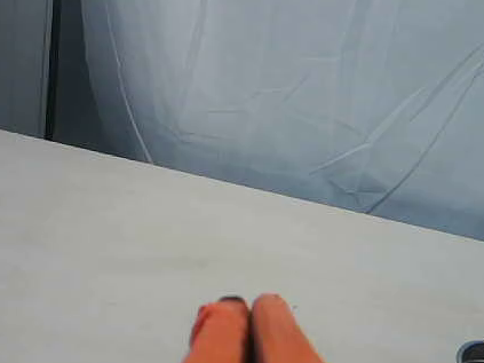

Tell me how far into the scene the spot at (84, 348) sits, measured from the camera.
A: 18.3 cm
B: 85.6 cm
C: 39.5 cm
C
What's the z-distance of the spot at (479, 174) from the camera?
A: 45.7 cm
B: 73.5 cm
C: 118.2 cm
B
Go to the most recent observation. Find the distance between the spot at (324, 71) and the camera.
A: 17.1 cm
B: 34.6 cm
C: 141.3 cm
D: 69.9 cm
D
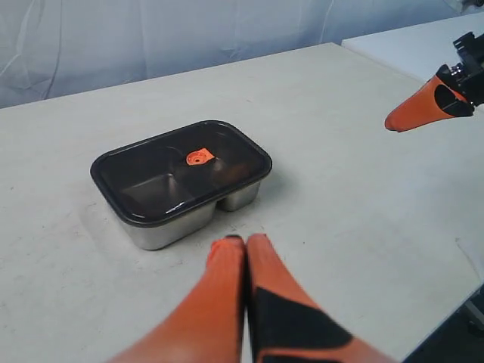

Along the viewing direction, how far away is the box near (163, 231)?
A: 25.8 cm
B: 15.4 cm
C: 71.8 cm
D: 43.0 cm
D
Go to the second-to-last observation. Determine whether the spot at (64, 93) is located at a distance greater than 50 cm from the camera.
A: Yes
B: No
A
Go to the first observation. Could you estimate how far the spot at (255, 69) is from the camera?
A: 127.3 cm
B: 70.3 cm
B
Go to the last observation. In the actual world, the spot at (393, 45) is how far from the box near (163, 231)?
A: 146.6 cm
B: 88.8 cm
B
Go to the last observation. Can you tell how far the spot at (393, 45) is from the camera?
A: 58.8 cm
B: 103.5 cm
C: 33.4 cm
B
